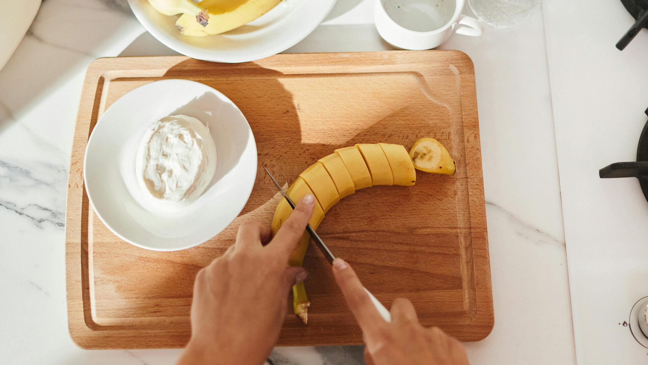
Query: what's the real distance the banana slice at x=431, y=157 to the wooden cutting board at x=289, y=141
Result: Approx. 0.132 m.
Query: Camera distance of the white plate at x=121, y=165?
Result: Approx. 0.399 m.
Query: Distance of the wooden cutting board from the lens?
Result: Approx. 0.424 m.
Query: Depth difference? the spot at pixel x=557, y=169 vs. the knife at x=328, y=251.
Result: Approx. 0.069 m.
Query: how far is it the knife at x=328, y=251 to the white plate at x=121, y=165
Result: Approx. 0.199 m.
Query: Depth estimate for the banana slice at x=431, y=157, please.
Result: Approx. 0.402 m.
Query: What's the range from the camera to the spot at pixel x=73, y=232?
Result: Approx. 0.413 m.
